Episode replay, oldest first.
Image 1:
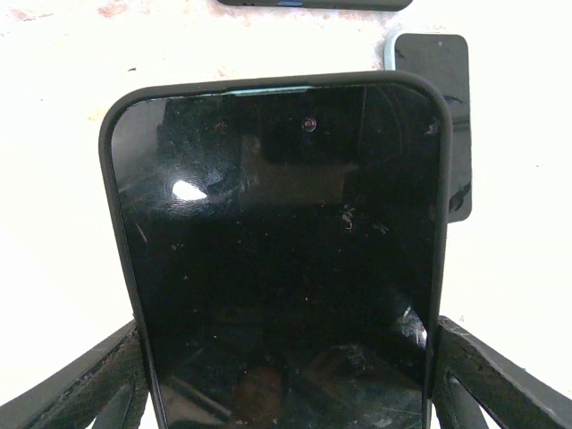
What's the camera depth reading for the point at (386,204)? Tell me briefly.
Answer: Depth: 3.3 in.
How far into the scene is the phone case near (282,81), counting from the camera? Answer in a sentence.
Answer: It's about 3.1 in away.
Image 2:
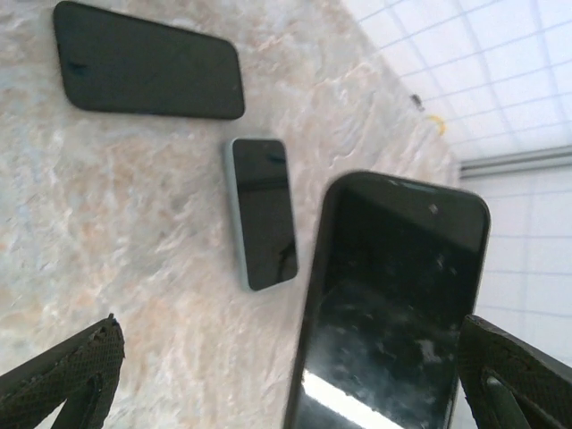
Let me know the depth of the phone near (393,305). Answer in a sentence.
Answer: The phone near (393,305) sits about 5.3 in away.
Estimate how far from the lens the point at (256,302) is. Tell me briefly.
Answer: Maybe 13.6 in.
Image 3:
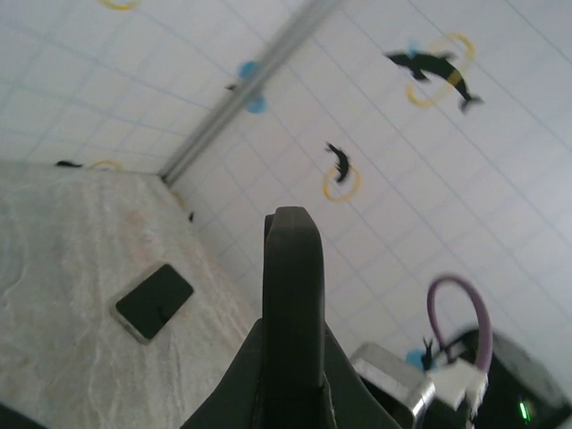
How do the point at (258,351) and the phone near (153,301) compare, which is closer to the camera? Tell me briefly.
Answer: Going with the point at (258,351).
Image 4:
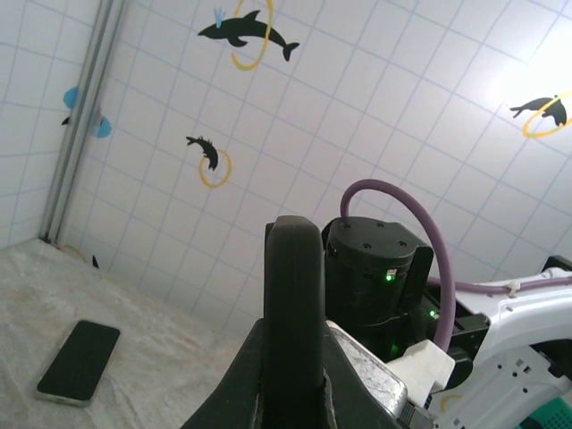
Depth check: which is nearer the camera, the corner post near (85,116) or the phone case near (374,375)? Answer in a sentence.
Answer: That's the phone case.
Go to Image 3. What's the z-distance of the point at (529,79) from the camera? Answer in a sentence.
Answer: It's 22.9 in away.
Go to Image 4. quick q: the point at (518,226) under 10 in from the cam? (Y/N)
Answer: N.
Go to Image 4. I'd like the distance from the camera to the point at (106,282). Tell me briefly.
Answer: Roughly 27.8 in.
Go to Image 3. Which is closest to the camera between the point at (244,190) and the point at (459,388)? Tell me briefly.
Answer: Looks like the point at (459,388).
